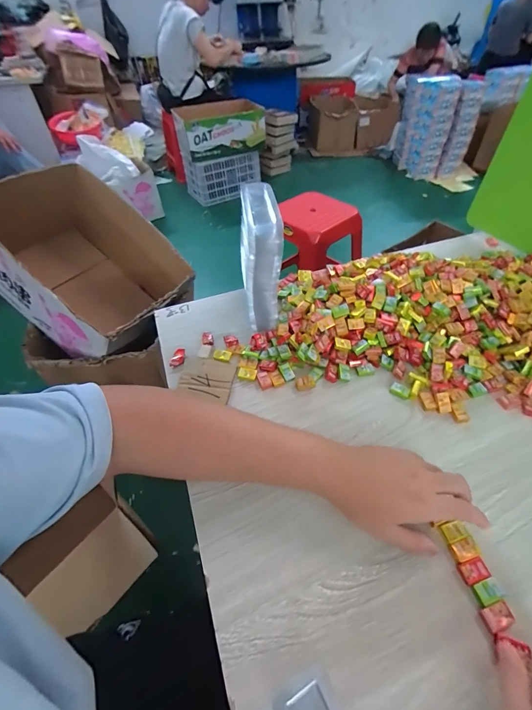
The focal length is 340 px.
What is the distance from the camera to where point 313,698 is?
0.307m

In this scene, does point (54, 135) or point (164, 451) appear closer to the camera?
point (164, 451)

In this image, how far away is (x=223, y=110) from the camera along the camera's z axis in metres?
1.993

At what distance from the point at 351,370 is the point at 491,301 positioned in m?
0.268

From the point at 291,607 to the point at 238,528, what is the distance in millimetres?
85

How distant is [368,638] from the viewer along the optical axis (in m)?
0.331

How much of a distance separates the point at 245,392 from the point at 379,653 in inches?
12.01

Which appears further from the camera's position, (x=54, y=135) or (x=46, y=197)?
(x=54, y=135)

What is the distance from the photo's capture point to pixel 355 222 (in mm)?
1235

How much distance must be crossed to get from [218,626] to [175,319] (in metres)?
0.431

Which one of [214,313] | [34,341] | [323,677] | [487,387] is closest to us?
[323,677]

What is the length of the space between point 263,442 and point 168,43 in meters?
2.401

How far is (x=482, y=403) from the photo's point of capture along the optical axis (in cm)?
47.7

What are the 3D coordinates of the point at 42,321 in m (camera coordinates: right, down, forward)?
(-0.666, -0.111, 1.026)

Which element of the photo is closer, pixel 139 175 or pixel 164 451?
pixel 164 451

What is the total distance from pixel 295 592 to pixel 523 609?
0.709 feet

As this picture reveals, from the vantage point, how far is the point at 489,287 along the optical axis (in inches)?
21.79

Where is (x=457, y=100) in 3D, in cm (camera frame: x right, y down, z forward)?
(130.2, -174.0, 206.0)

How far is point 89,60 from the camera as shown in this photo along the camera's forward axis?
1.996 meters

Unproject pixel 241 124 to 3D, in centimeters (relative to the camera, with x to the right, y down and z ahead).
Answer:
(-16.1, -149.4, 201.8)

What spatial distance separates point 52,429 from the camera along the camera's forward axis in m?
0.294

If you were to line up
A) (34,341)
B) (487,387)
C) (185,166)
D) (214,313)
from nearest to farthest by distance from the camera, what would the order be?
(487,387)
(214,313)
(34,341)
(185,166)

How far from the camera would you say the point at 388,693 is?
1.013ft
